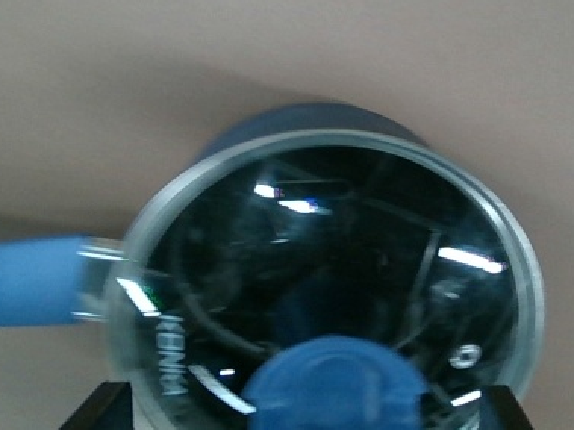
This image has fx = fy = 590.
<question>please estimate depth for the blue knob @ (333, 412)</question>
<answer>20.0 cm</answer>
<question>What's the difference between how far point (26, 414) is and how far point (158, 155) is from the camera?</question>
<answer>6.5 cm</answer>
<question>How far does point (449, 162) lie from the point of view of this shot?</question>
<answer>21.6 cm</answer>
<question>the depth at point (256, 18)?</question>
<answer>28.1 cm</answer>
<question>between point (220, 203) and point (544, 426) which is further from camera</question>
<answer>point (544, 426)</answer>
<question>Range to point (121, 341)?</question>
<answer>24.9 cm</answer>
